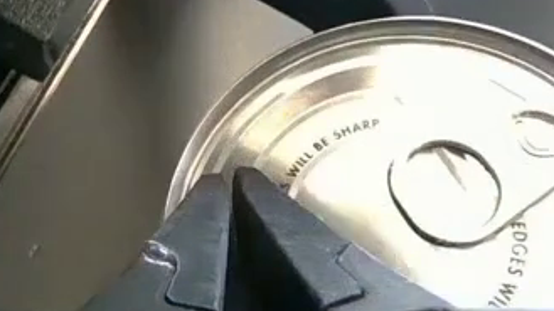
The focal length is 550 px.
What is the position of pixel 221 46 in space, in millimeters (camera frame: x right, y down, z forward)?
(-33, -65, 320)

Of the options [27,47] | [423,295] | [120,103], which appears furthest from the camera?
[120,103]

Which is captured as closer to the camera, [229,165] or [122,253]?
[229,165]

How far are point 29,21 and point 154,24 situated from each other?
26.0 cm

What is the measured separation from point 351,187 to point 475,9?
9.25 inches

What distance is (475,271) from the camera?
0.11m

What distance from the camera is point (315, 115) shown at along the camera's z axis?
0.410 feet

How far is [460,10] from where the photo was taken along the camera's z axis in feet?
1.04

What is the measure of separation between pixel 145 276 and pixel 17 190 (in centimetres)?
23.1

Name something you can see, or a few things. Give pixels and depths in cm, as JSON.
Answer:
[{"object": "tin", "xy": [462, 189], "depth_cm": 11.8}]

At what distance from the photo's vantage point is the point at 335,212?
118 millimetres

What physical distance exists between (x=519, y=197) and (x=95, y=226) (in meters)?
0.19

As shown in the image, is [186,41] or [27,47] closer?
[27,47]

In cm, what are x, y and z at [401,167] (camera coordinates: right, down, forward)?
(2.5, 0.2, 11.9)

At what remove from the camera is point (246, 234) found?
93 millimetres

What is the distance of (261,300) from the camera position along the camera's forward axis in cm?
8.7

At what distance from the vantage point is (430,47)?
0.418 ft

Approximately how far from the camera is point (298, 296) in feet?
0.23
